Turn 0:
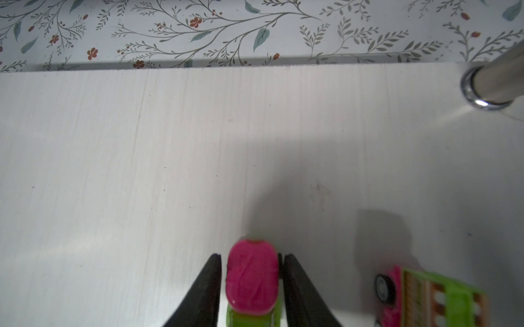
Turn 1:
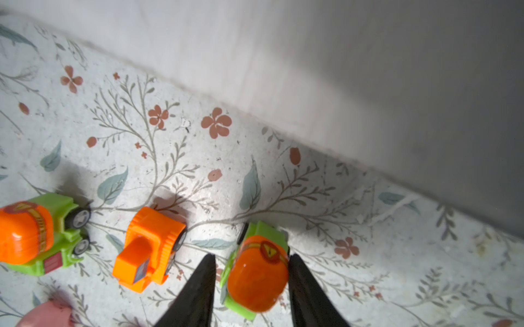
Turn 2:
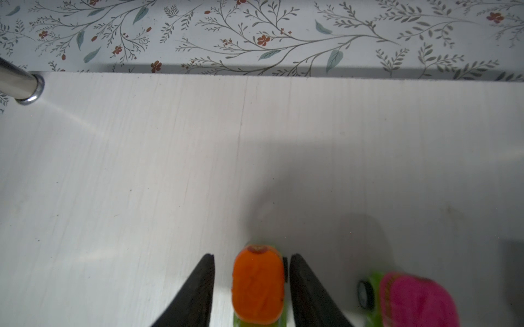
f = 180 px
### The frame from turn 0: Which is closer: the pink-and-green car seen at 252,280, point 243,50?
The pink-and-green car seen at 252,280 is closer.

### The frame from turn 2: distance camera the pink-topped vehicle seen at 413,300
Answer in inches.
I'd say 3.1 inches.

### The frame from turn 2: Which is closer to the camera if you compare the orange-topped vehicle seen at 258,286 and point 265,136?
The orange-topped vehicle seen at 258,286 is nearer.

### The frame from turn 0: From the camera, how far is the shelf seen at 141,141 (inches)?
I'd estimate 5.5 inches.

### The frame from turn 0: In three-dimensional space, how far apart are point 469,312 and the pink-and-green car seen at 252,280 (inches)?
Around 3.4 inches, point to point.

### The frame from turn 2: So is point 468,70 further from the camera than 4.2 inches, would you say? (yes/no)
yes

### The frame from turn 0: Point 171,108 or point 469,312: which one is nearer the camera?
It's point 469,312.

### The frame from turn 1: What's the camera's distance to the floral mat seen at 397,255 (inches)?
Depth: 4.3 inches.

